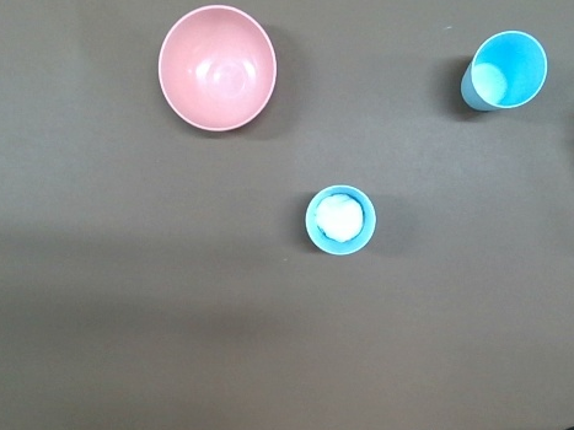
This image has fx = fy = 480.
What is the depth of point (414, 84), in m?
0.569
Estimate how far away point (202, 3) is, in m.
0.569
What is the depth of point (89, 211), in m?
0.620
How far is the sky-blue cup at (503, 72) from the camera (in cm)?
52.4
